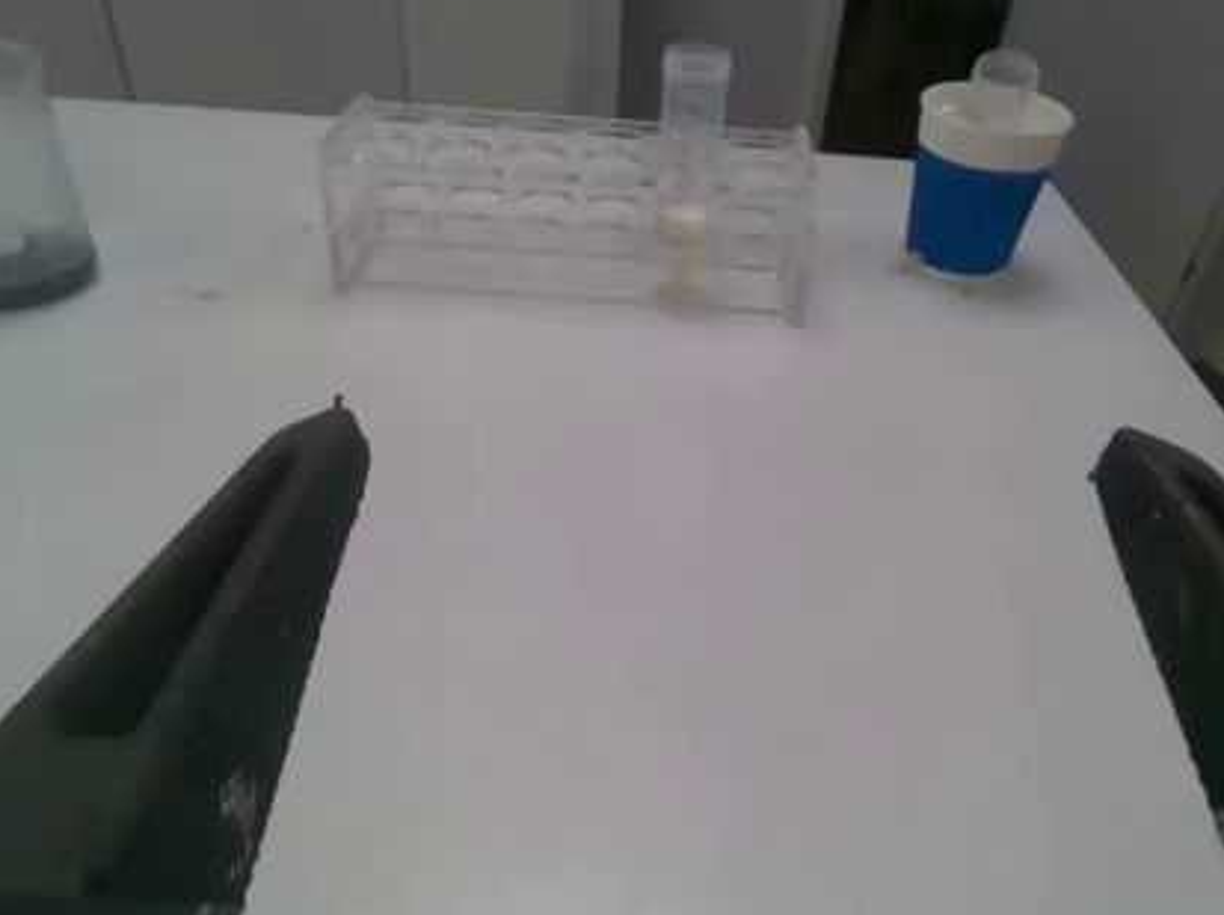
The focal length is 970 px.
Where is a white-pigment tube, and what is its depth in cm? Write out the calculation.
Pixel: (694, 167)
Edges: (682, 309), (698, 46)
Size in the image = sqrt((698 - 682)^2 + (309 - 46)^2) = 263 px
Real size ≈ 12.3 cm
Distance = focal length * real size / size in the image = 970 * 12.3 / 263 = 45.4 cm
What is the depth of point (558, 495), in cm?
37.6
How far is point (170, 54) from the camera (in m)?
1.341
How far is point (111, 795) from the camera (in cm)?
6.9
